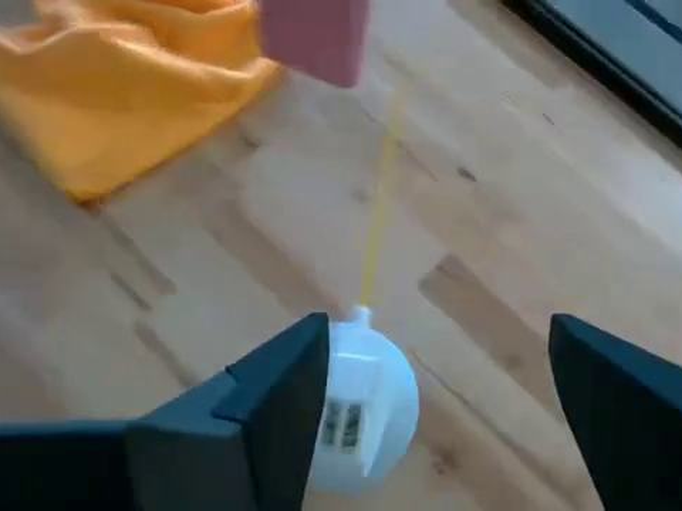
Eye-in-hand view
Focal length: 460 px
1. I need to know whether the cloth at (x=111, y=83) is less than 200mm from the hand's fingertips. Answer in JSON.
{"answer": false}
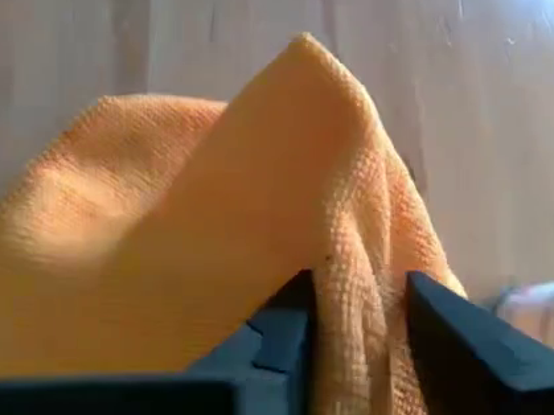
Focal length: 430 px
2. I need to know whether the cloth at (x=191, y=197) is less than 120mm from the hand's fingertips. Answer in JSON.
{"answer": true}
